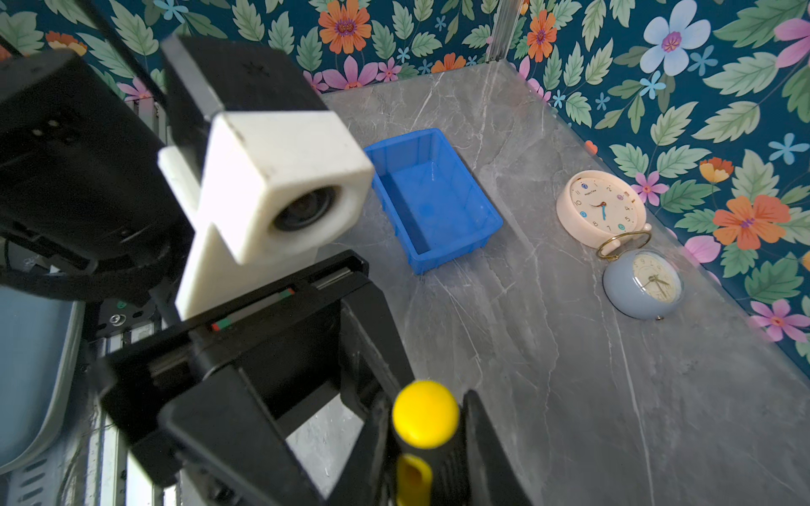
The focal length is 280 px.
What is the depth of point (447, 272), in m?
0.400
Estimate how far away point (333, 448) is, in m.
0.290
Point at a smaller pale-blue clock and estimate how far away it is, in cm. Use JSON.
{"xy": [642, 281], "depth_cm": 36.2}
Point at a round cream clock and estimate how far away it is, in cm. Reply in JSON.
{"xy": [600, 208], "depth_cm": 43.9}
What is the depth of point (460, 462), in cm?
6.3
